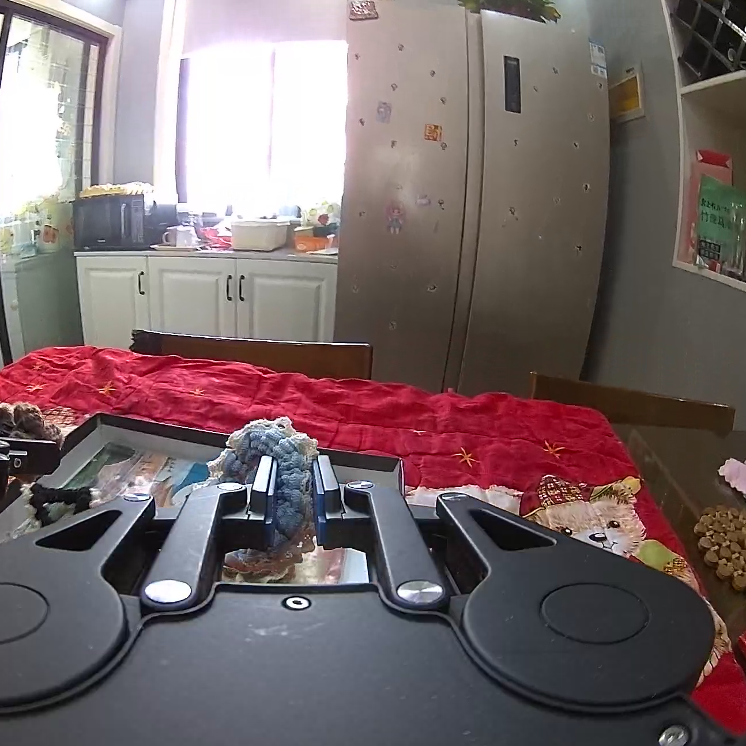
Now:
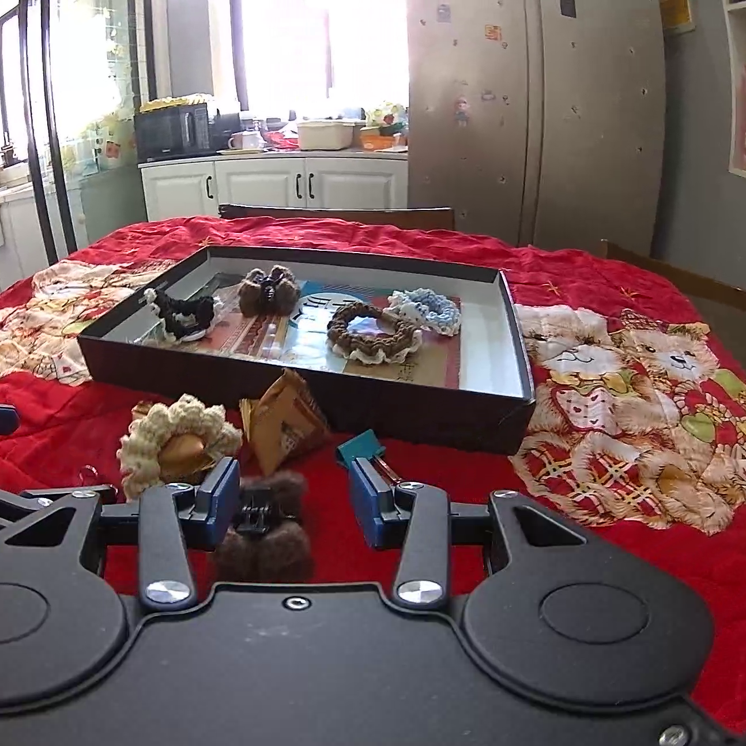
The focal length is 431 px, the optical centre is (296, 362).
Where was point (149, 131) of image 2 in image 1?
[87, 218]
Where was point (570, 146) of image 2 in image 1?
[506, 249]
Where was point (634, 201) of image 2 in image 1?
[571, 301]
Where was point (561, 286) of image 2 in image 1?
[476, 452]
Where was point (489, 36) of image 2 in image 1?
[428, 136]
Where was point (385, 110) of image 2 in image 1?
[320, 210]
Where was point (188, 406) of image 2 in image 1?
hidden
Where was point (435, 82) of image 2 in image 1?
[370, 185]
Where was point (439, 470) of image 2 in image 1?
hidden
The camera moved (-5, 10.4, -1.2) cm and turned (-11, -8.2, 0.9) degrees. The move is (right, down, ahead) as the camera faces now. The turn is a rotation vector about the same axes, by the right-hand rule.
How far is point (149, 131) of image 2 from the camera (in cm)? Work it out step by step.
Match in image 1: (87, 218)
Lens distortion: too large to triangulate
Depth ≈ 189.5 cm
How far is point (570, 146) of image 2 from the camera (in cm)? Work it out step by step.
Match in image 1: (506, 249)
Lens distortion: too large to triangulate
Depth ≈ 104.5 cm
